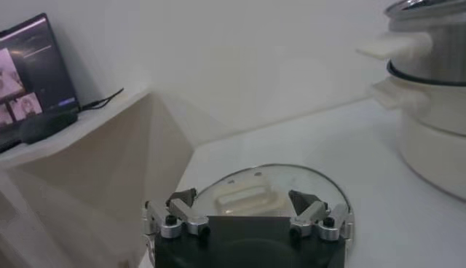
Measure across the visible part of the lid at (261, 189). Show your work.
Physical size ≈ 24.0 cm
Edge pixels: (205, 189), (342, 191)
Size in pixels = √((342 - 205)² + (191 - 189)²) = 137 px
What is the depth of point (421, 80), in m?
0.253
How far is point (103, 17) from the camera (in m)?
0.590
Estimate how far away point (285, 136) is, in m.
0.566
